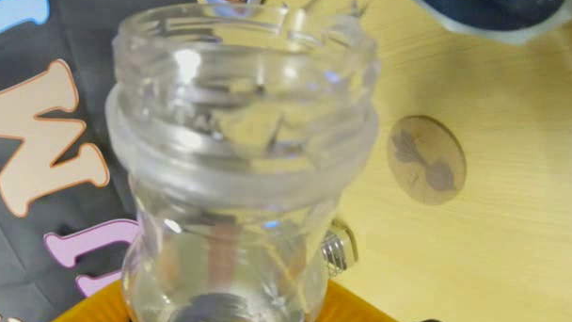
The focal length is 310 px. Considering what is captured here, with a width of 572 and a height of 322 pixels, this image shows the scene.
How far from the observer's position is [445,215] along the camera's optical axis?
263mm

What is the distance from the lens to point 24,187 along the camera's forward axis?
556 millimetres

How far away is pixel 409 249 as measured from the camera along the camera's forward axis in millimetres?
327

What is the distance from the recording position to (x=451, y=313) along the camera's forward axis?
0.904ft

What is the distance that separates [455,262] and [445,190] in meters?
0.091

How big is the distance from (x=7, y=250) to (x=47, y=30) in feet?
2.274

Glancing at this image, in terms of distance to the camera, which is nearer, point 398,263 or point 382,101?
point 382,101

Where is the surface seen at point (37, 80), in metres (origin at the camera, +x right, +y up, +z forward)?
(-0.583, 0.221, 0.535)

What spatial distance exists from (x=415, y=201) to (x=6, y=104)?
0.854m

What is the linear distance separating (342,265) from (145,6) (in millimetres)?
751

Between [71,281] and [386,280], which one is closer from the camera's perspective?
[386,280]

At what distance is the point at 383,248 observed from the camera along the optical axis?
1.217 feet

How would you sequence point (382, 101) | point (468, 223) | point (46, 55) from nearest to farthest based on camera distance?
1. point (468, 223)
2. point (382, 101)
3. point (46, 55)

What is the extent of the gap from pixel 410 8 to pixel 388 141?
0.496 ft

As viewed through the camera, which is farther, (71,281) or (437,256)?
(71,281)

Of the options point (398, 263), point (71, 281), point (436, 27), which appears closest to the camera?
point (436, 27)

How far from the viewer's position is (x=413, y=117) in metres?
0.255

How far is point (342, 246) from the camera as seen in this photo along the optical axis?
399mm

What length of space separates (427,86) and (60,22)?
788 millimetres

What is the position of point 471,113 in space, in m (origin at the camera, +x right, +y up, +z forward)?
(0.141, 0.037, 0.198)

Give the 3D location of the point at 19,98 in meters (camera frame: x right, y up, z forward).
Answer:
(-0.630, 0.171, 0.521)

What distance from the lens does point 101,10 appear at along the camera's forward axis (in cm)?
56.3

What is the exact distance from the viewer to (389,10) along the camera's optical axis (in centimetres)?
21.5
